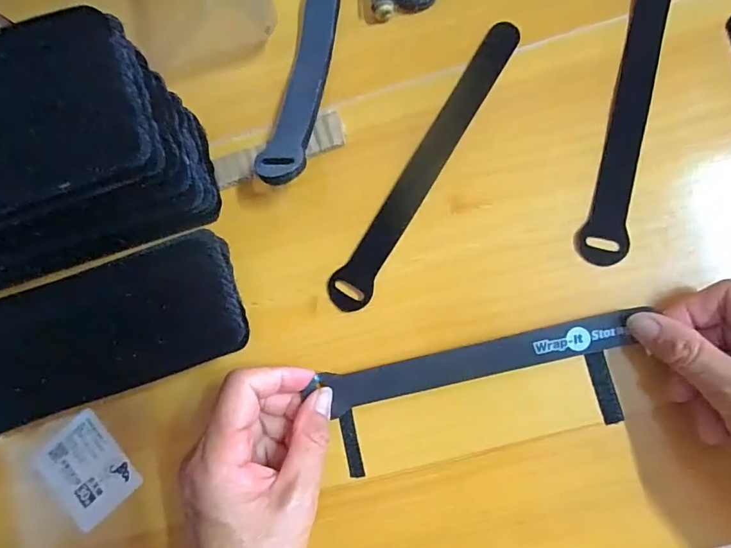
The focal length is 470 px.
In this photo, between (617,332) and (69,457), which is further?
(69,457)

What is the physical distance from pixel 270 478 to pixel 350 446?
0.058 metres

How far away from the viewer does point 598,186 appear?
0.274m

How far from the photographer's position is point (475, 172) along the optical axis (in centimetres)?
28.2

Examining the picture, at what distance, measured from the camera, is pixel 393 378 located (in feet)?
0.893

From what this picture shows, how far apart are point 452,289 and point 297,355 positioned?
0.323 feet

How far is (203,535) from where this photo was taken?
211mm

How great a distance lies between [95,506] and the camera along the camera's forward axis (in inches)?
11.49

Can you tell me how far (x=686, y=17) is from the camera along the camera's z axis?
275mm

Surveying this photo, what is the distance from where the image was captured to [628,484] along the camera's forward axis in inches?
9.94

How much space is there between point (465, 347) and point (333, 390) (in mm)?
80

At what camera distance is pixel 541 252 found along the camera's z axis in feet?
0.886

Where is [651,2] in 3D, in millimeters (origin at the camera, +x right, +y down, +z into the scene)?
(172, -163, 279)

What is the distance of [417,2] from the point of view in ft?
0.975

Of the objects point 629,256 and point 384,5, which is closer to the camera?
point 629,256

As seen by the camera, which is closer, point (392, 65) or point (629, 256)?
point (629, 256)

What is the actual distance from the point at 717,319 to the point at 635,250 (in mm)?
54

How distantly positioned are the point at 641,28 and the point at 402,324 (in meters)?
0.228

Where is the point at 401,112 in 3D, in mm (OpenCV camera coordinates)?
(23, -101, 295)

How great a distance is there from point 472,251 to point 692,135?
0.143 m

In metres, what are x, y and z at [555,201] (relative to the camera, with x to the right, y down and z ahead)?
(0.112, -0.043, 0.276)
